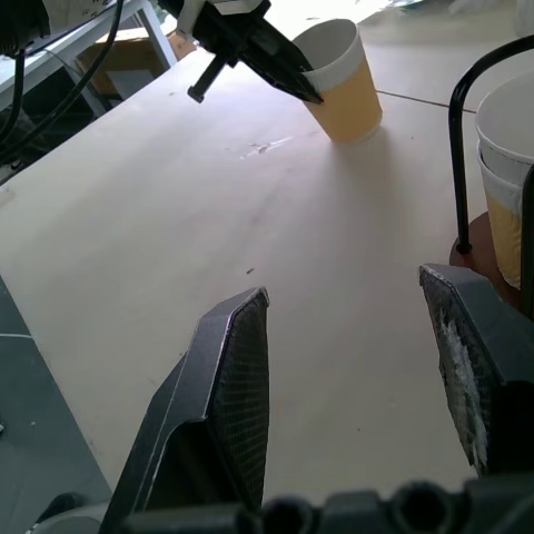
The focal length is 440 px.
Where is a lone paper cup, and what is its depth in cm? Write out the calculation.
Pixel: (340, 79)
Edge pixels: (319, 24), (352, 141)
Size in the image = sqrt((352 - 319)^2 + (141 - 24)^2) = 122 px
Real size: about 10.1 cm
Depth = focal length * real size / size in the image = 440 * 10.1 / 122 = 36.4 cm
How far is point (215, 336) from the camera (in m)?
0.077
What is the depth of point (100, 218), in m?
0.470
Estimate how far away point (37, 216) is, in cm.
52.1
